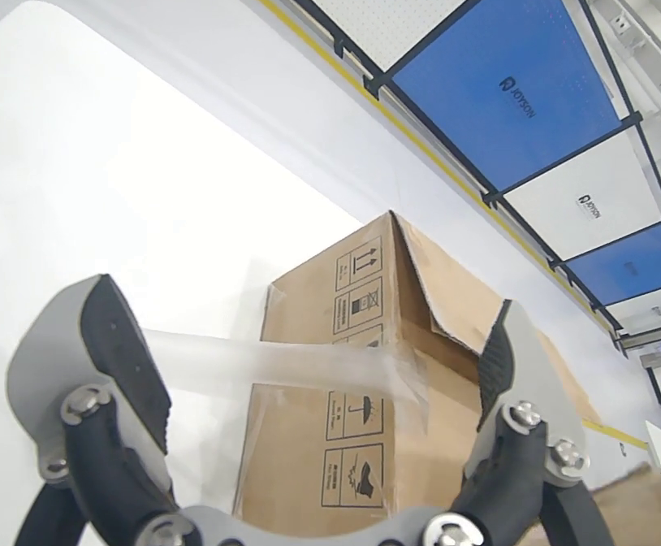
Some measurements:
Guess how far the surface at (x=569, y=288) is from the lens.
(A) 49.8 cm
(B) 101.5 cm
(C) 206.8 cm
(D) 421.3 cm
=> D
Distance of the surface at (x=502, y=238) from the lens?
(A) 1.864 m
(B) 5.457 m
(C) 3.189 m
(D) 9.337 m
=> C
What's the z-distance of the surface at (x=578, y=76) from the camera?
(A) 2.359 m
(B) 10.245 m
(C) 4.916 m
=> A
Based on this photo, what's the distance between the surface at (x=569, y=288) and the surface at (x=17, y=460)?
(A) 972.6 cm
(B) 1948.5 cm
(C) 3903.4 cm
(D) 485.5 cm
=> D
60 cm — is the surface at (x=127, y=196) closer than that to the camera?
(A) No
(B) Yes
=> B
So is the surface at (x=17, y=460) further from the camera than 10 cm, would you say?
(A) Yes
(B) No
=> A
